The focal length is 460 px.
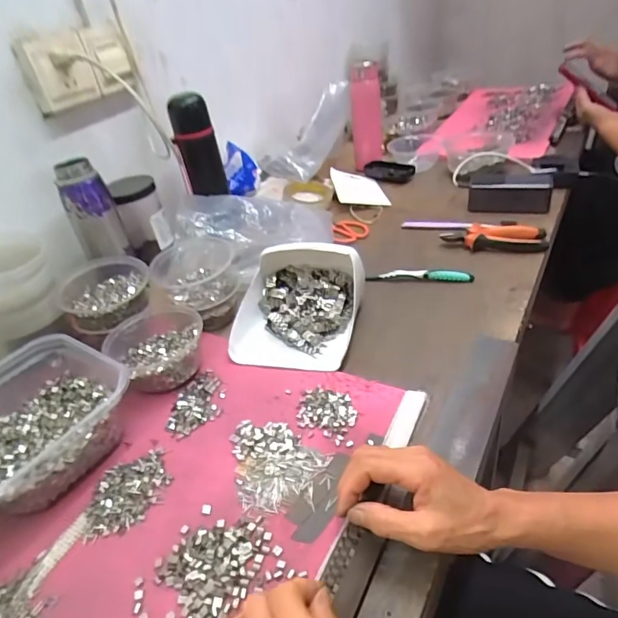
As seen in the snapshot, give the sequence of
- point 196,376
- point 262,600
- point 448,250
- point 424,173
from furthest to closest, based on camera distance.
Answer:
point 424,173 → point 448,250 → point 196,376 → point 262,600

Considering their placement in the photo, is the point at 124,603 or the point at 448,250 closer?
the point at 124,603

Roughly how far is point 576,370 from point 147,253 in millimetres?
806

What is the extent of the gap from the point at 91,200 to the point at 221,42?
57.8cm

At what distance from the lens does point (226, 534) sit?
38.0 cm

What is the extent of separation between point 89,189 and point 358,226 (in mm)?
436

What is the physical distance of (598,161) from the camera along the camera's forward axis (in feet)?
3.391

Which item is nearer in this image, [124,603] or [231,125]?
[124,603]

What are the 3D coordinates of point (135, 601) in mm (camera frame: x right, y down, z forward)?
(-135, 227, 355)

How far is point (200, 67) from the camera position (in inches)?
43.92

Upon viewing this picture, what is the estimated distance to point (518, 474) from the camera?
1073mm

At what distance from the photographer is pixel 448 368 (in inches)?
20.34

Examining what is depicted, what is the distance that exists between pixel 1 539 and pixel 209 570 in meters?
0.206

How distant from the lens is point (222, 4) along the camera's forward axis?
2.797ft

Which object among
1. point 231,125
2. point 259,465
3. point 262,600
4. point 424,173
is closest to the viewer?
point 262,600

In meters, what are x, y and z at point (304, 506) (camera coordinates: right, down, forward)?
(-0.004, 0.173, 0.400)

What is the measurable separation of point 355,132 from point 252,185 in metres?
0.367

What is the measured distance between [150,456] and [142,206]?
1.520 ft

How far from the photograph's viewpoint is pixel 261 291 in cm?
63.6

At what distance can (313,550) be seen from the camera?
14.49 inches

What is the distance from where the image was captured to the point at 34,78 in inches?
24.22

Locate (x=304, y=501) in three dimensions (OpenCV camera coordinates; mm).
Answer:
(-4, 170, 403)
